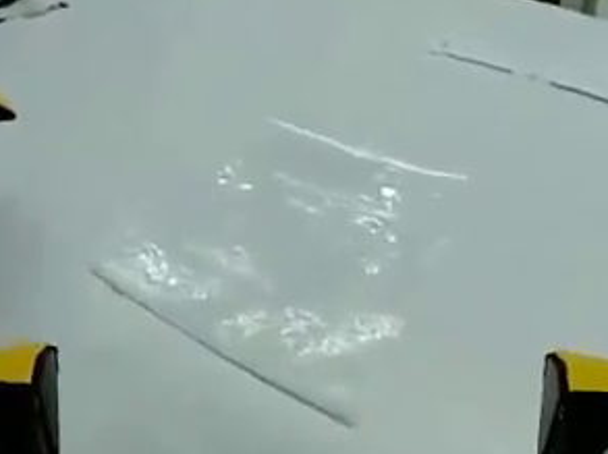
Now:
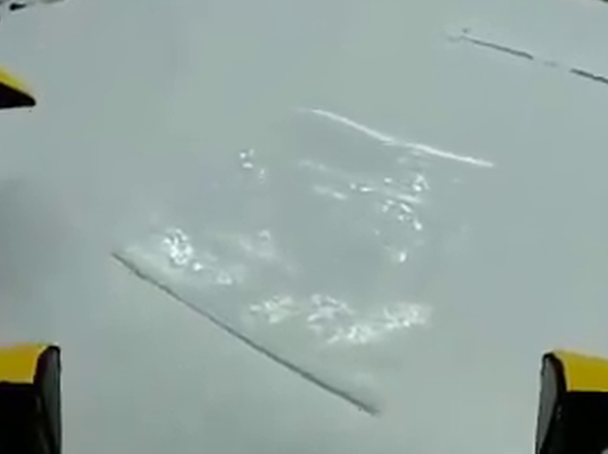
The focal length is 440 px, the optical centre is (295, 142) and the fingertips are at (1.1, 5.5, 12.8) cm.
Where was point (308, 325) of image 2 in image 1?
[281, 339]
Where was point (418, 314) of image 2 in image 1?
[390, 326]
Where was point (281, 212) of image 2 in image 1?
[256, 227]
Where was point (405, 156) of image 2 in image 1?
[381, 171]
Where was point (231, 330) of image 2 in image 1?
[205, 344]
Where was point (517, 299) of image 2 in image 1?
[493, 310]
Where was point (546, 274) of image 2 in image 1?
[523, 285]
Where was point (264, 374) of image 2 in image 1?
[239, 387]
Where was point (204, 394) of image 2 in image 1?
[181, 407]
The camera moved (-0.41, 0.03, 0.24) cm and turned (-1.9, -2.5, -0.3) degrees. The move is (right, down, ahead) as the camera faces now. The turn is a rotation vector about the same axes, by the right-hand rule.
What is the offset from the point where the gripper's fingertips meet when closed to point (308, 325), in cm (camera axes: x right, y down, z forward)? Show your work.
Match in image 1: (281, 339)
Lens distortion: too large to triangulate
Depth ≈ 19.9 cm
Right of the camera ≈ 0.6 cm
Down from the camera ≈ 8.9 cm
Offset = (right, down, depth) − fingertips = (0.6, 8.9, 19.9) − (1.1, 5.5, 12.8) = (-0.5, 3.4, 7.1) cm
Between the fingers? no
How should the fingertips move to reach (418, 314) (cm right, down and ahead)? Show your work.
Match in image 1: (390, 326)
Lens distortion: large, but it mostly cancels out here
Corrected for the turn = (390, 326) rotated by (1.9, 2.5, 0.3) degrees = (408, 311)
Shift in x = 408 − 418 = -10 px
Pixels from centre = 408 − 295 = 113 px
Depth = (focal length × move right − pixels from centre × move ahead) / shift = (440 × (-0.41) − 113 × 0.24) / (-10) = (-180.4 − 27.12) / (-10) = -207.52 / (-10) = 20.8 cm
Right of the camera ≈ 6.3 cm
Down from the camera ≈ 8.8 cm
Offset = (right, down, depth) − fingertips = (6.3, 8.8, 20.8) − (1.1, 5.5, 12.8) = (5.2, 3.3, 8.0) cm
Between the fingers? no
